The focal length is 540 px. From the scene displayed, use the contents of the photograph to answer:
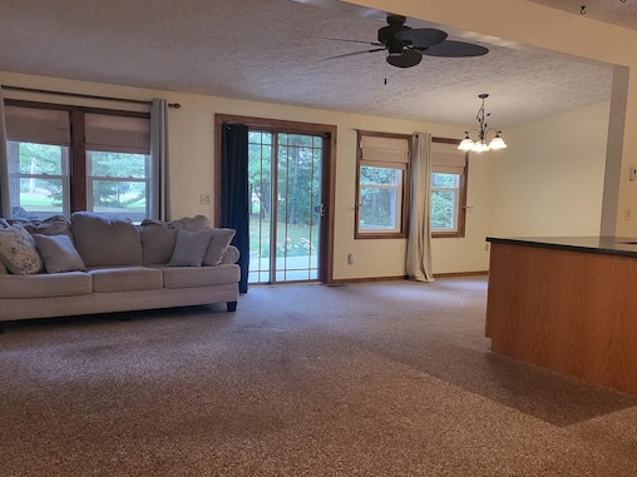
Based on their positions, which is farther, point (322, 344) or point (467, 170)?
point (467, 170)

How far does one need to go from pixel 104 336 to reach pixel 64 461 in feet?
7.15

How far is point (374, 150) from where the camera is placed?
7497mm

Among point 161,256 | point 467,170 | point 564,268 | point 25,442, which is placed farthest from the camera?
point 467,170

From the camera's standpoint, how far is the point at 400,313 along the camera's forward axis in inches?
215

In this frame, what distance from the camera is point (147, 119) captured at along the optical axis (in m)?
6.06

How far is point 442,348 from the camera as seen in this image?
4.15 metres

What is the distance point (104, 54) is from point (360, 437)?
4122mm

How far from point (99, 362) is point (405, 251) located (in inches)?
200

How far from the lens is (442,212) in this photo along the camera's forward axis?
8.23 metres

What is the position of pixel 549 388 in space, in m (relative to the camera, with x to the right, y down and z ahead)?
(1.43, 0.93, 3.25)

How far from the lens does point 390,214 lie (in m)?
7.83

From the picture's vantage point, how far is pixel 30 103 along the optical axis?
5512mm

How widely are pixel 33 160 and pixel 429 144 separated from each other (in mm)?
4921

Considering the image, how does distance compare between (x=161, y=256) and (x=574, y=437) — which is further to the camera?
(x=161, y=256)

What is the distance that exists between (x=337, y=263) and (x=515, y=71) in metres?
3.23

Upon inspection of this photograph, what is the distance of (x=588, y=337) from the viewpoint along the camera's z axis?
3.37 meters

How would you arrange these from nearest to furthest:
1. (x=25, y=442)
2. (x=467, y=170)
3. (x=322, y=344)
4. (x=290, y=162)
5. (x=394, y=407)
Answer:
(x=25, y=442) < (x=394, y=407) < (x=322, y=344) < (x=290, y=162) < (x=467, y=170)

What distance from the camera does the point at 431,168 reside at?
7919 mm

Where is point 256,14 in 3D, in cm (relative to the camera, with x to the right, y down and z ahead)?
(-46, -170, 424)

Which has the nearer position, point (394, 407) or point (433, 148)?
point (394, 407)

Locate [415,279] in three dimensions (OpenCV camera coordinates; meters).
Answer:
(1.41, 0.60, 7.77)

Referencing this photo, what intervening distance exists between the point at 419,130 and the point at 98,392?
592 centimetres
